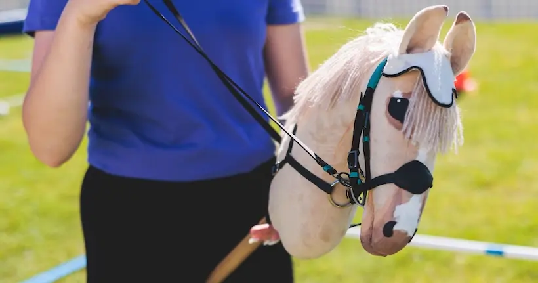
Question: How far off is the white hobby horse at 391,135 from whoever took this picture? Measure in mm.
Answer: 1531 mm

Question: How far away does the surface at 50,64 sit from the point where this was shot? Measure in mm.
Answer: 1683 mm

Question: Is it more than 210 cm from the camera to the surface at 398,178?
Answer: nope

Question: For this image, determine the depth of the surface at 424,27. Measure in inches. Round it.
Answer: 60 in

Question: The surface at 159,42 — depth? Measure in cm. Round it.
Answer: 184 cm

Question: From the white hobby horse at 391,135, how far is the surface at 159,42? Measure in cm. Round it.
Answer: 51 cm

